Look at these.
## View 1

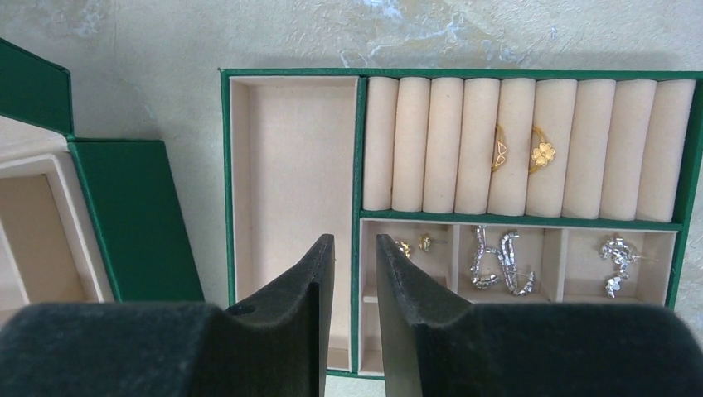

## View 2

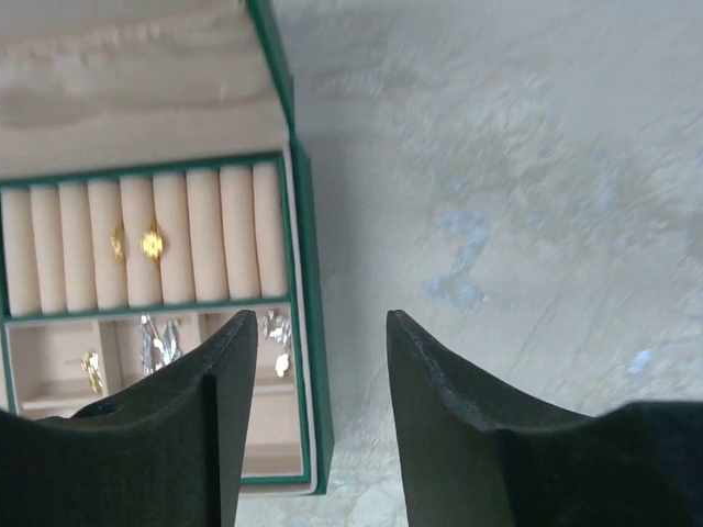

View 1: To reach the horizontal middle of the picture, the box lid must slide right.
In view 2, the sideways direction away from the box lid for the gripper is right.
